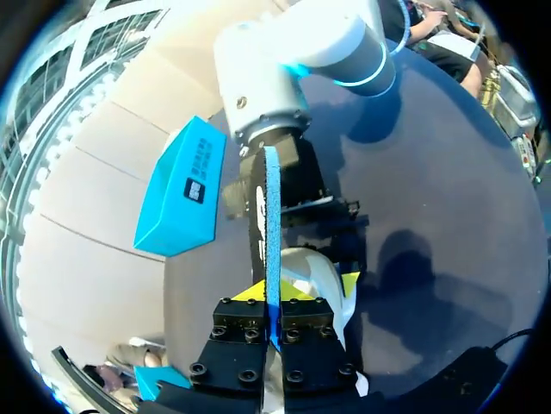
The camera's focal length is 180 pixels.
The camera is separated from pixel 289,230 by 29.0 cm.
The distance from the camera to pixel 129,156 is 143.3 cm.
Looking through the camera, the insole at pixel 273,224 is about 8.4 cm away.
In terms of distance to the camera, between pixel 134,183 and pixel 160,239 the larger belongs to pixel 134,183.
Of the two, pixel 162,260 and pixel 370,261, the one nearest the camera is pixel 370,261.
